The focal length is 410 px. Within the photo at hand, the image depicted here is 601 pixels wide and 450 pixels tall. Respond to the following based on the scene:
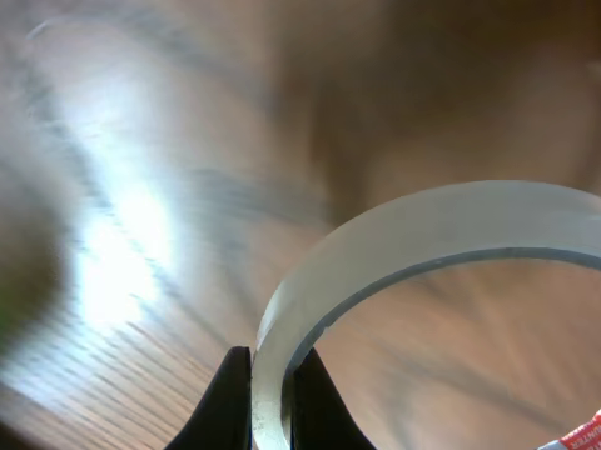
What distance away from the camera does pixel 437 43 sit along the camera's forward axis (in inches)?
4.87

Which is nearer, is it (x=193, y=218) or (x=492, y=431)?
(x=193, y=218)

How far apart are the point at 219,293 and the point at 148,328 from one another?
1.34 inches

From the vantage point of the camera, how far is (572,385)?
19.9cm

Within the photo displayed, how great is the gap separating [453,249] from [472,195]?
1.1cm

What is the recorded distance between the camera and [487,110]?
135 millimetres

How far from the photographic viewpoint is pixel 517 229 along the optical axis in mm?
69

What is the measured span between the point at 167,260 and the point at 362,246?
0.308 feet

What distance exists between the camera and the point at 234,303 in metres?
0.158

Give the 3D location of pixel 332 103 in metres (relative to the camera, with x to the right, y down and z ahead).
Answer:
(0.010, -0.038, 0.128)

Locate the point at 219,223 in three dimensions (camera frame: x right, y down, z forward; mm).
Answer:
(-29, -1, 142)

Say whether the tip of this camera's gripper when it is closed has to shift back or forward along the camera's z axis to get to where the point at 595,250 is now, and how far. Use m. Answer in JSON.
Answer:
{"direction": "back", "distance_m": 0.026}

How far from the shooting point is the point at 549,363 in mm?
190

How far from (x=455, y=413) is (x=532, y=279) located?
0.078 meters

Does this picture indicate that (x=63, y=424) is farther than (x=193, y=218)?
Yes

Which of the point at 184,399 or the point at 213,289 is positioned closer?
the point at 213,289

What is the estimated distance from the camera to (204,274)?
0.495 feet

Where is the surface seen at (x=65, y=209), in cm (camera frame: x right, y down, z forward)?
(-8.1, -0.5, 13.3)

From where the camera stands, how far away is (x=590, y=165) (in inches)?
5.81

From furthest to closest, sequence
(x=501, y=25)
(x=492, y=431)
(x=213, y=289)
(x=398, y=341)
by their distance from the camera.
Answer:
(x=492, y=431) → (x=398, y=341) → (x=213, y=289) → (x=501, y=25)

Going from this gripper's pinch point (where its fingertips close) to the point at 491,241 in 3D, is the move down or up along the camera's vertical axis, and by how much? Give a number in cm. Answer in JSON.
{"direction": "up", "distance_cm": 3.1}

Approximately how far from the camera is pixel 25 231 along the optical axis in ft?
0.445

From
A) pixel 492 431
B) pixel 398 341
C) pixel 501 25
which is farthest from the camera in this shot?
pixel 492 431

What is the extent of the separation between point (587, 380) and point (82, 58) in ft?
0.808

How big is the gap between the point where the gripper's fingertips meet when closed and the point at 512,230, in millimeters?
60

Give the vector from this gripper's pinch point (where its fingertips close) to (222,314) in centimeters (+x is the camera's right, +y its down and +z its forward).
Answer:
(-2.3, 0.2, 6.5)

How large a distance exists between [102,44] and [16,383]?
0.148 metres
